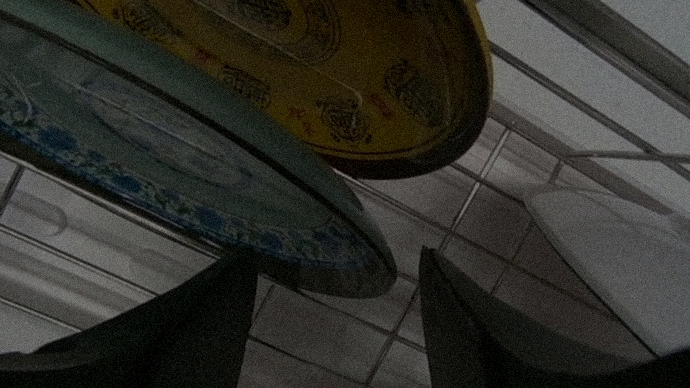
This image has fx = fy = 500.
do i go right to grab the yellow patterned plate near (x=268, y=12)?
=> no
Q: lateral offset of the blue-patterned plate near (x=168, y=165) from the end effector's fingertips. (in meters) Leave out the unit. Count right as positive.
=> -0.058
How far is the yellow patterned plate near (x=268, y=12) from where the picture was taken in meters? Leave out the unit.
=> 0.144
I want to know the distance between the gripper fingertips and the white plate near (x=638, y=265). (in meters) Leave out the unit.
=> 0.081
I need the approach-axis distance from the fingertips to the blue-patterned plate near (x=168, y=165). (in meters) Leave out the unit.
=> 0.034
